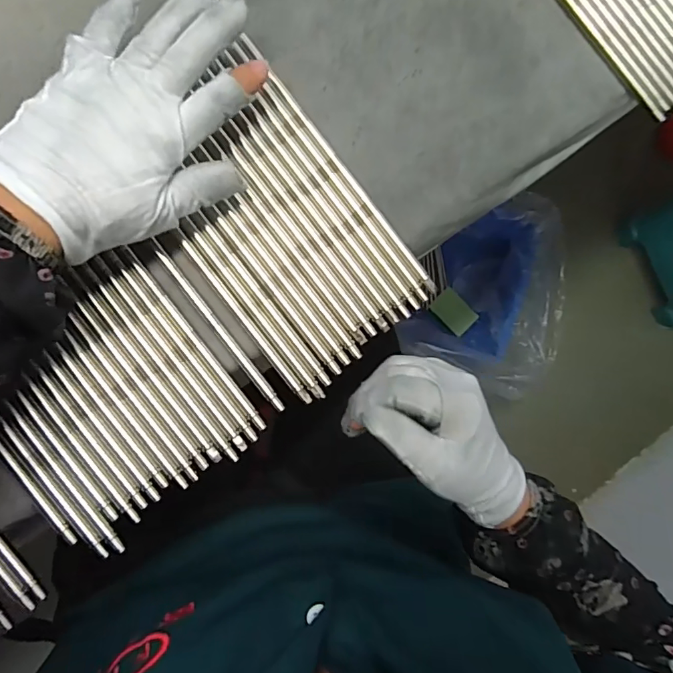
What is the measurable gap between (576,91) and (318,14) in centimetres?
17.9

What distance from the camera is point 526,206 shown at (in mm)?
992

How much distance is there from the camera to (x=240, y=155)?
0.299 meters

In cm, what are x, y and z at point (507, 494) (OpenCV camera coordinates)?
(10.4, 9.6, 29.7)

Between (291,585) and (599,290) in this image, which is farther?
(599,290)

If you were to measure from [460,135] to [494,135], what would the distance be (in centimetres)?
2.3

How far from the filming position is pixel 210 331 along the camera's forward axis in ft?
0.965

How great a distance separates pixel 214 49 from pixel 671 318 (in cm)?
124.0

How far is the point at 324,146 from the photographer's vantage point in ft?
0.994

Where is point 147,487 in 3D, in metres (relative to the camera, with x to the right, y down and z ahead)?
(-0.108, 0.086, 0.282)

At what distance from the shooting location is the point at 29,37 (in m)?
0.296

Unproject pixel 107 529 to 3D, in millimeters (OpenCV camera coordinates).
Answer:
(-129, 109, 278)

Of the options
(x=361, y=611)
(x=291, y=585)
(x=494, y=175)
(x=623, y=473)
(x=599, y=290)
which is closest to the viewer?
(x=361, y=611)

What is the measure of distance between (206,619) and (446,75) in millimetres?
346

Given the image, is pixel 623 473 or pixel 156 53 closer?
pixel 156 53

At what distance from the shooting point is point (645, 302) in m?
1.198

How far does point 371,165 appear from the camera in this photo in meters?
0.310

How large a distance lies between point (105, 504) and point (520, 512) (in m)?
0.246

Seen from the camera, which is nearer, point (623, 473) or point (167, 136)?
point (167, 136)

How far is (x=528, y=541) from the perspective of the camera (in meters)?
0.300

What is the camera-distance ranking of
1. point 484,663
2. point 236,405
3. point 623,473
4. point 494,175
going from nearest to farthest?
point 484,663, point 236,405, point 494,175, point 623,473

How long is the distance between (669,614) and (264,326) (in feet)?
1.051

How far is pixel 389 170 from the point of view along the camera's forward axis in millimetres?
312
